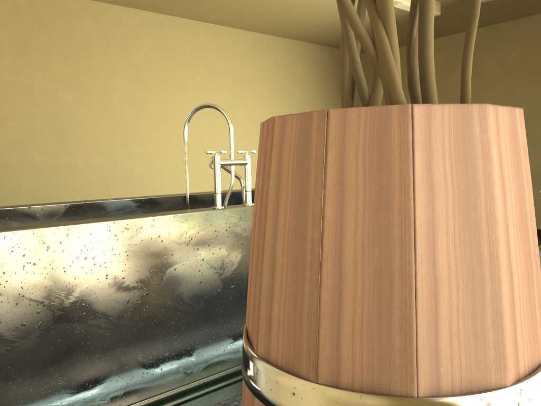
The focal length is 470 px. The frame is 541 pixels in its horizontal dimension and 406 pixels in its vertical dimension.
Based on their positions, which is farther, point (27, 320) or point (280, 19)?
point (280, 19)

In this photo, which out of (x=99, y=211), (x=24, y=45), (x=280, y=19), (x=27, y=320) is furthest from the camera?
(x=280, y=19)

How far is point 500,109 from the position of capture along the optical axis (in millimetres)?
274

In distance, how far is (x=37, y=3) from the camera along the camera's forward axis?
4546mm

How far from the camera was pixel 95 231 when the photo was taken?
5.39 feet

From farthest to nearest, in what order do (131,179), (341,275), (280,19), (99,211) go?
(280,19) → (131,179) → (99,211) → (341,275)

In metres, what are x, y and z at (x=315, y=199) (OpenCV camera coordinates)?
(0.03, 0.00, 0.27)

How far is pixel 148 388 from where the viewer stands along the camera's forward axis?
1.79 metres

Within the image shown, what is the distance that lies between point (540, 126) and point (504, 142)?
646 cm

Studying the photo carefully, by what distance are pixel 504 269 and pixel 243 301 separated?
1.87 meters

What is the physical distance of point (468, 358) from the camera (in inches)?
10.1

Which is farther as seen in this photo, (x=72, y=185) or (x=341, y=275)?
(x=72, y=185)

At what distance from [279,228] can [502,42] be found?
22.5ft

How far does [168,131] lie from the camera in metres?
5.48

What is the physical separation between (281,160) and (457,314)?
14 cm

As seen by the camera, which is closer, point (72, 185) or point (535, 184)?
point (72, 185)

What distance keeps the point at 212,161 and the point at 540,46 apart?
210 inches

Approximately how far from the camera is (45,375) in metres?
1.56

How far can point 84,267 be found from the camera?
5.32 feet

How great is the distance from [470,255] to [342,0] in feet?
0.55

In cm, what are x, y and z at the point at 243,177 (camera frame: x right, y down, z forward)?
(-35, -24, 621)

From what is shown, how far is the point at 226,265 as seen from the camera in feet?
6.58

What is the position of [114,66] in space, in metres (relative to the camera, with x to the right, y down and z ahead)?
(-1.68, -1.39, 5.05)
